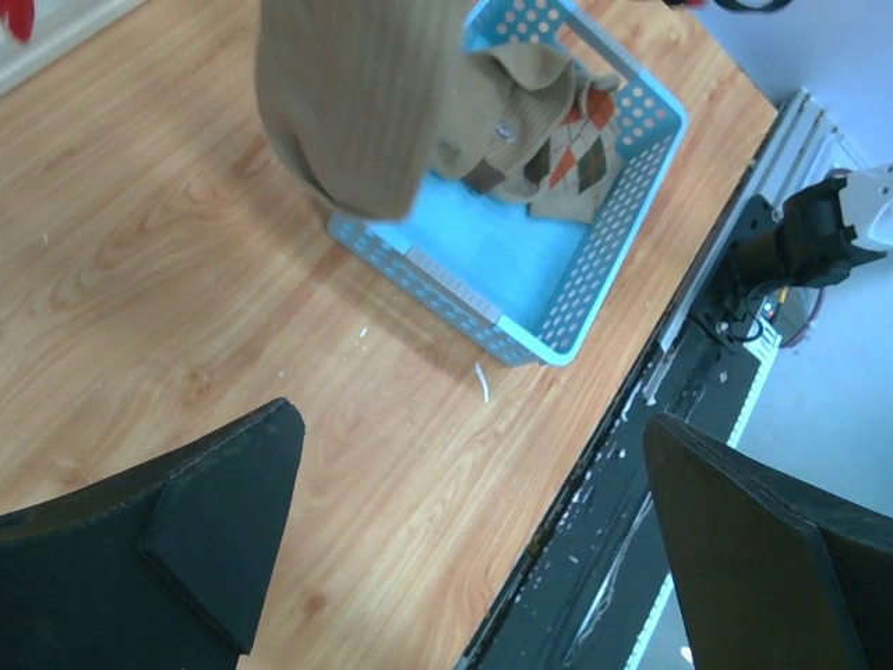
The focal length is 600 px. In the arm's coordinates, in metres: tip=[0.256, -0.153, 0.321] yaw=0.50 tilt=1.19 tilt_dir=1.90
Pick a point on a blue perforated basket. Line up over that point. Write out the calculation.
Blue perforated basket: at (507, 271)
Spot straight below the gripper: (298, 475)
Error right in the image ≈ 0.162 m
Error up in the image ≈ 0.182 m
Image right, in the arm's axes = (cos(yaw), sin(yaw)) = (cos(0.50), sin(0.50)) = (0.878, 0.479)
Image up, in the arm's axes = (-sin(yaw), cos(yaw)) = (-0.479, 0.878)
Move = error right * image right + error up * image up = 0.162 * (0.878, 0.479) + 0.182 * (-0.479, 0.878) = (0.055, 0.237) m
Target = tip + move = (0.256, -0.153) + (0.055, 0.237) = (0.311, 0.084) m
Distance to move = sqrt(0.055^2 + 0.237^2) = 0.243 m
Lined up before moving (within 0.02 m)? 0.243 >= 0.02, so no
